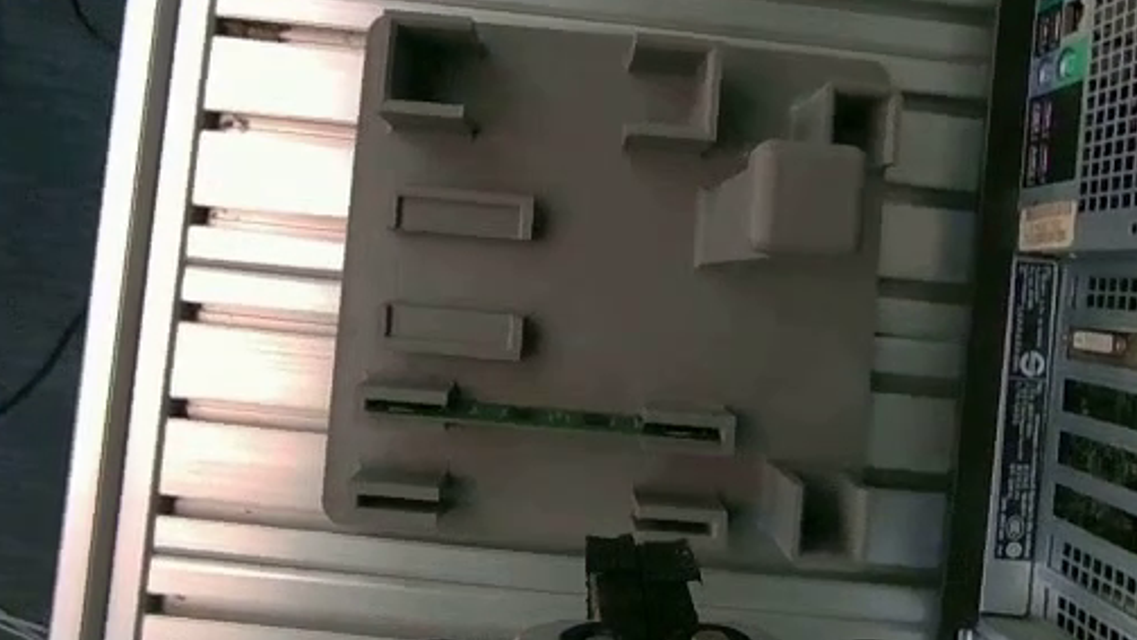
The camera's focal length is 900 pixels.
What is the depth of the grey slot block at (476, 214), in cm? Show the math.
Actual size ≈ 5.6 cm
Endpoints: (395, 208), (534, 219)
Apparent size = √((534 - 395)² + (219 - 208)²) = 139 px
Depth = focal length · actual size / apparent size = 900 · 5.6 / 139 = 36.3 cm
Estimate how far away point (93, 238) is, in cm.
117.5
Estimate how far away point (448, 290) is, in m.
0.361
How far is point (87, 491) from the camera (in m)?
0.362
